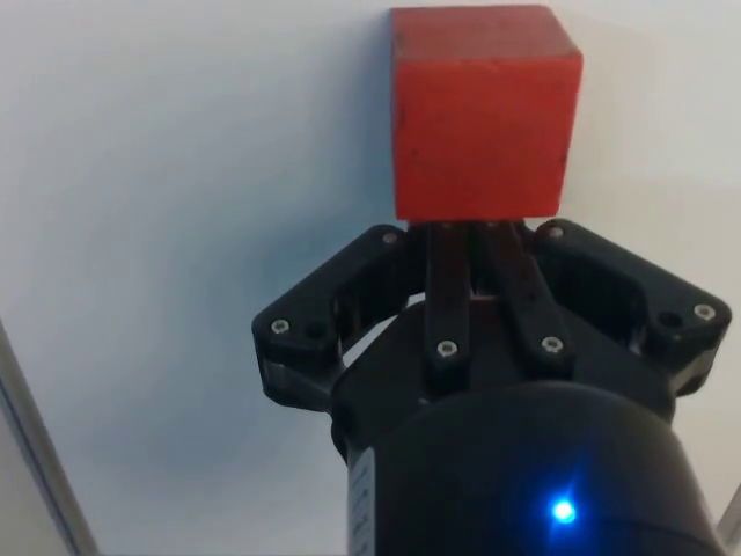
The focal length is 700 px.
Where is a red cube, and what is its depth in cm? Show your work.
Pixel: (488, 78)
Opposite edges: (394, 114), (575, 112)
Span in pixels = √((575 - 394)² + (114 - 112)²) = 181 px
True span ≈ 4.6 cm
Distance = focal length × true span / span in pixels = 700 × 4.6 / 181 = 17.8 cm
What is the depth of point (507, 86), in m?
0.176
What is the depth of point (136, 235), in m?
0.275
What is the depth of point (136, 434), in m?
0.348
